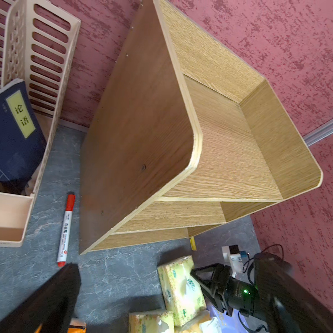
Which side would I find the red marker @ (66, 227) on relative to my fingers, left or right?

left

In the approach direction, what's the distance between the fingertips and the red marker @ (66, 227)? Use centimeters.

24.7 cm

